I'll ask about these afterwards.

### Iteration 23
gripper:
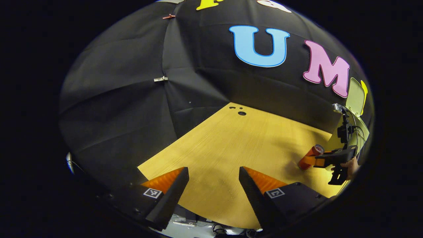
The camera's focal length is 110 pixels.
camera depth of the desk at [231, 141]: 42 centimeters.
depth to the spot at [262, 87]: 55 centimeters.

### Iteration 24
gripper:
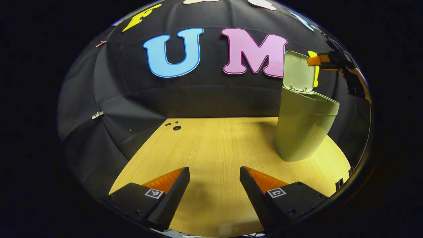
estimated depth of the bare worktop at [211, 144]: 48 centimeters.
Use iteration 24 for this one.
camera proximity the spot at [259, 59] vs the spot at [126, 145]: The spot at [259, 59].
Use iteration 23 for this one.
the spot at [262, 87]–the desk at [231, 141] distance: 41 centimeters.
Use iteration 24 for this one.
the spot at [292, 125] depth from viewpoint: 28 centimeters.
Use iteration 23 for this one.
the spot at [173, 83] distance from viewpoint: 64 centimeters.
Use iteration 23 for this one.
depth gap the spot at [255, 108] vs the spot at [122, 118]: 25 centimeters.
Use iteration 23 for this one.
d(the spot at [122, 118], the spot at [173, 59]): 53 centimeters.
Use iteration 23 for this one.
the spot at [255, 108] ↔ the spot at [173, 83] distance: 60 centimeters.
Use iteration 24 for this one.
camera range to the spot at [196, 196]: 24 centimeters.
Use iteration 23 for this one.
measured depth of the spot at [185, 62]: 61 centimeters.
